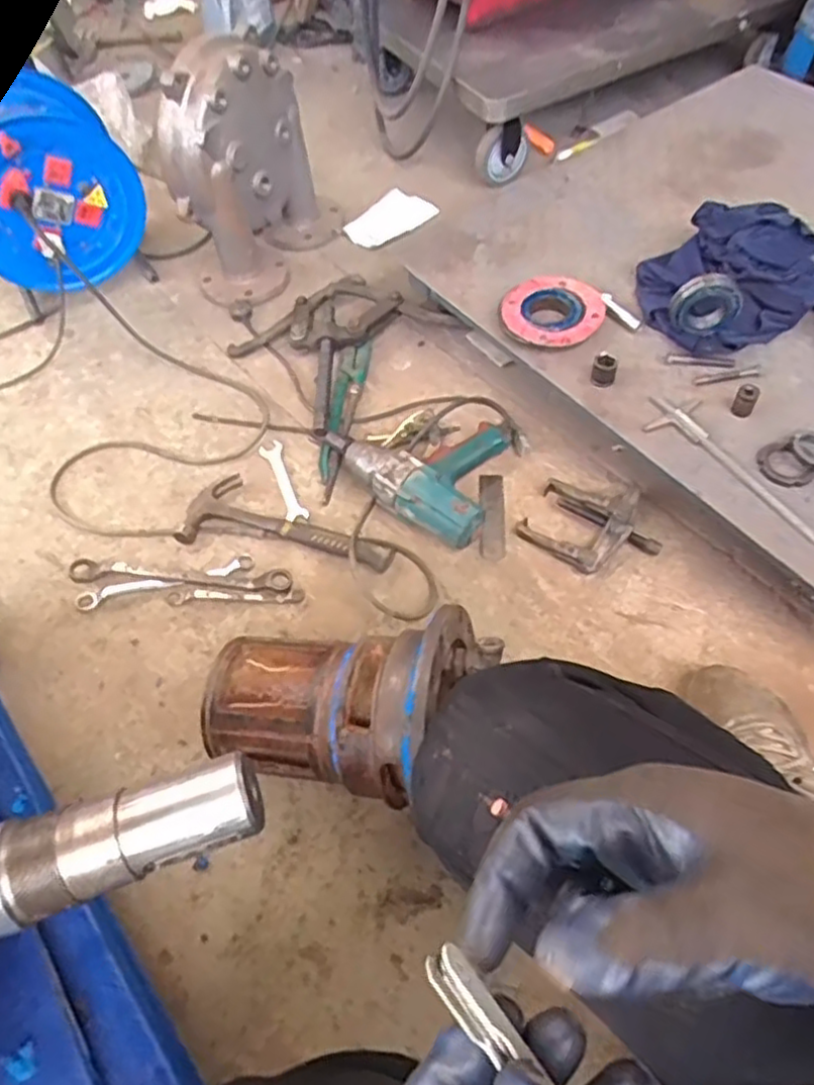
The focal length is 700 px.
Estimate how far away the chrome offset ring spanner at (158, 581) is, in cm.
100.2
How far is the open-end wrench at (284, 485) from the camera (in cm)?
109.6
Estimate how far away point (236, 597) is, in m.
0.980
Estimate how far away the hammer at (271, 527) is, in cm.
103.7
